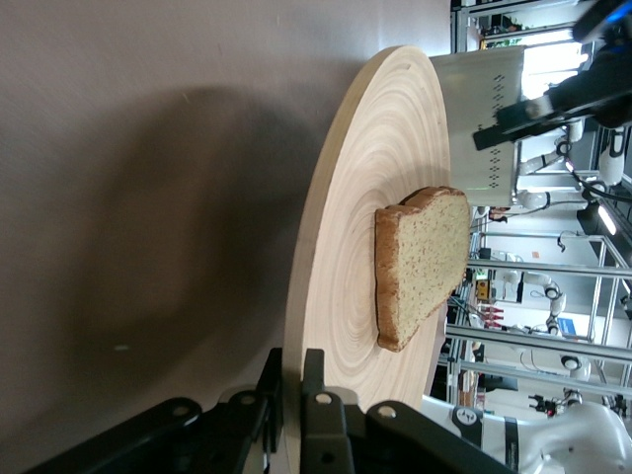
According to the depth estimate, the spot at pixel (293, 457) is 14.2 cm from the camera.
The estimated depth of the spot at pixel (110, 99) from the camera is 15.7 cm.
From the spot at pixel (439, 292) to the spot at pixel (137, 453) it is 25.9 cm.
